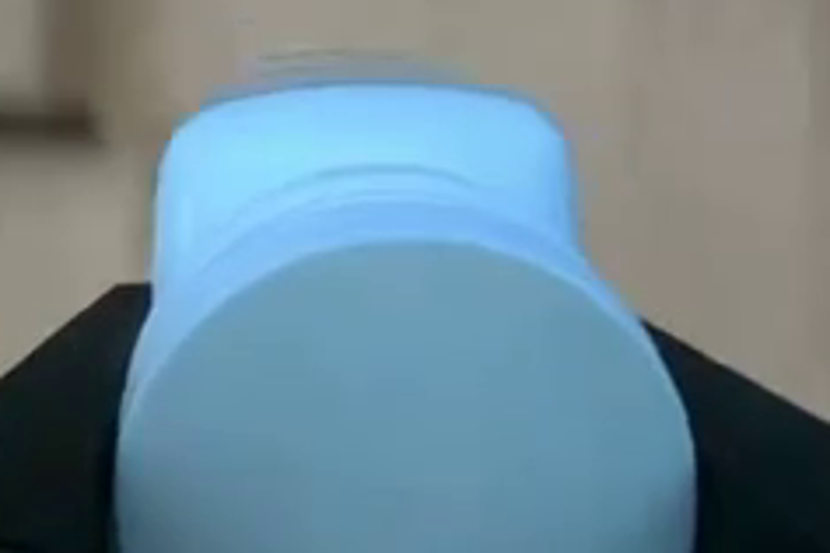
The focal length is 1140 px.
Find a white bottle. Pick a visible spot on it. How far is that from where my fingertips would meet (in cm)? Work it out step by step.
Where the fingertips would meet: at (370, 363), depth ≈ 11.0 cm
White bottle: at (407, 446), depth ≈ 7.2 cm
Ahead = object depth − fingertip depth = 7.2 − 11.0 = -3.8 cm
Right of the fingertips ≈ -0.1 cm
Down from the fingertips ≈ -0.1 cm
Total distance = √(ahead² + right² + down²) = √((-3.8)² + (-0.1)² + (-0.1)²) = 3.8 cm
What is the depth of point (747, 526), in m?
0.071
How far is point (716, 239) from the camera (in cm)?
29.8
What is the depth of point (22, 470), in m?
0.071
